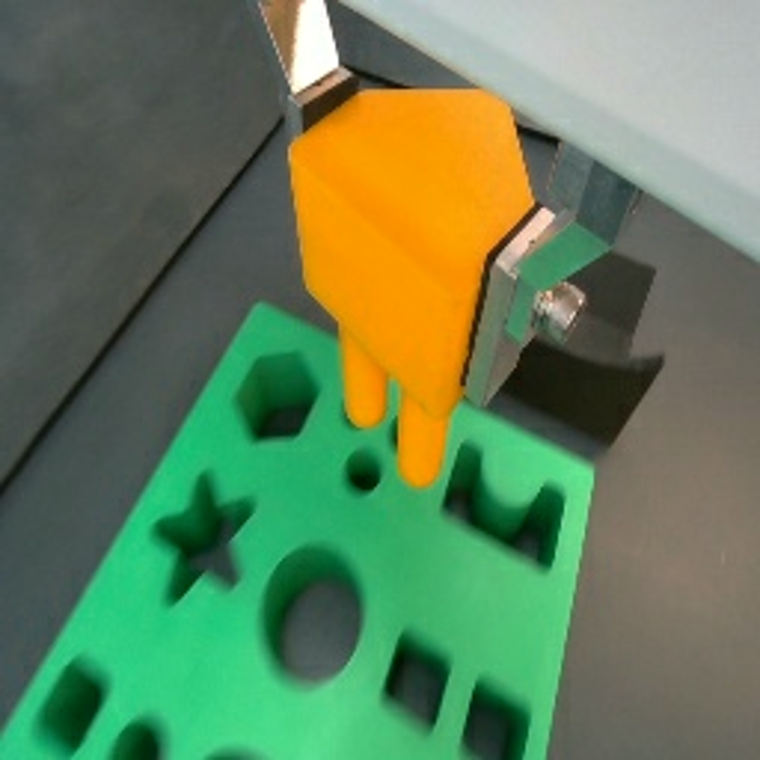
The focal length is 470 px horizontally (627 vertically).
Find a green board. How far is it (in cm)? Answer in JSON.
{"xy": [464, 586], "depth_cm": 23.8}
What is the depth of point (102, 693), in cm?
25.4
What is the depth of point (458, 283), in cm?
11.2
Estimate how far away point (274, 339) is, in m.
0.308
